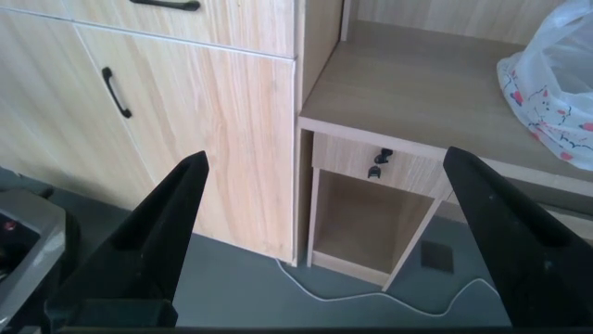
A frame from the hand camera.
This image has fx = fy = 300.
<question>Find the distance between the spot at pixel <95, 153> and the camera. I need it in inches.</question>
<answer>Approx. 37.1 in.</answer>
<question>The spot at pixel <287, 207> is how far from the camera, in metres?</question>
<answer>Approx. 0.810 m.</answer>
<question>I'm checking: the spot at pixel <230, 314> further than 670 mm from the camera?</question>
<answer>Yes.</answer>
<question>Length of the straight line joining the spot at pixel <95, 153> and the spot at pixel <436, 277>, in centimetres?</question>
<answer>Approx. 123.1 cm.</answer>
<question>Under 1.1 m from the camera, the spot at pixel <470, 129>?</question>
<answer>Yes.</answer>
